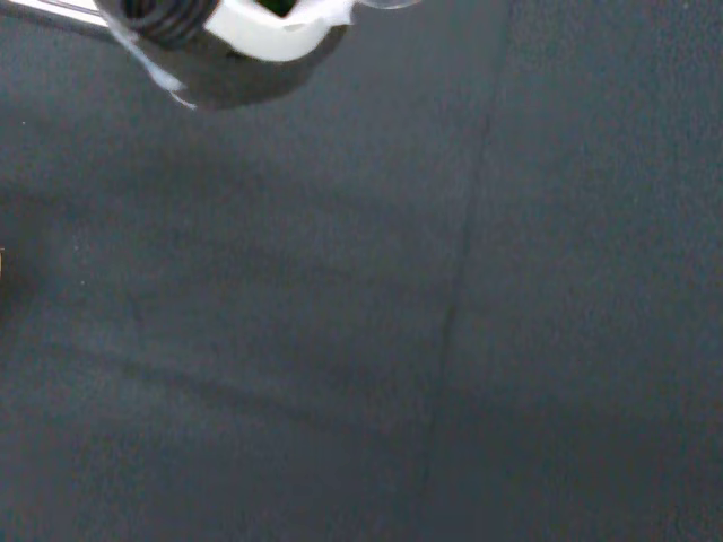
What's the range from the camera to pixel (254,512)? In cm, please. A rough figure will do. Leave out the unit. 25
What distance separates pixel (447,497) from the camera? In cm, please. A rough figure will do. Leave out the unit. 26
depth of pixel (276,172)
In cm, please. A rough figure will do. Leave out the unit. 31
